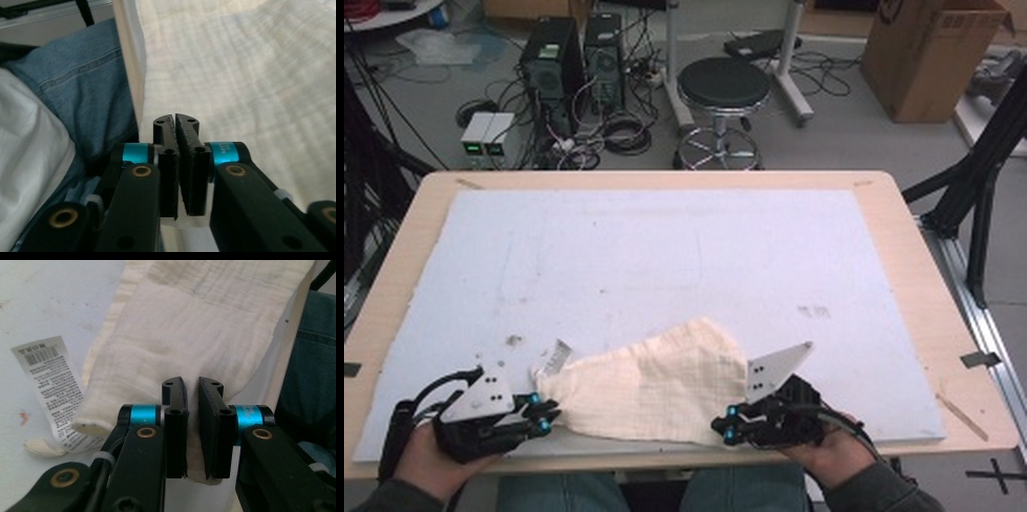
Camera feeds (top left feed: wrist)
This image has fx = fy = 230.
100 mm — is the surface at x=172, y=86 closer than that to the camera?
No.
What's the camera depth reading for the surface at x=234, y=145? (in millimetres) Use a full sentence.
The surface at x=234, y=145 lies at roughly 88 mm from the camera.
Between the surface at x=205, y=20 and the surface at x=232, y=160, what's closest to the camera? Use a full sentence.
Between the surface at x=205, y=20 and the surface at x=232, y=160, the one closer to the camera is the surface at x=232, y=160.
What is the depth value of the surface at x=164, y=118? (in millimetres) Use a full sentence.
Looking through the camera, the surface at x=164, y=118 is about 128 mm away.
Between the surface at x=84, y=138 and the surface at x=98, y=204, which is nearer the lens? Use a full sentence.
Looking at the surface at x=98, y=204 and the surface at x=84, y=138, the camera sits closer to the surface at x=98, y=204.
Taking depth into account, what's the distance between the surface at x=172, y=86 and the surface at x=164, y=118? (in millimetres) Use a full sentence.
In the real scene, the surface at x=172, y=86 and the surface at x=164, y=118 are separated by 58 mm, point to point.
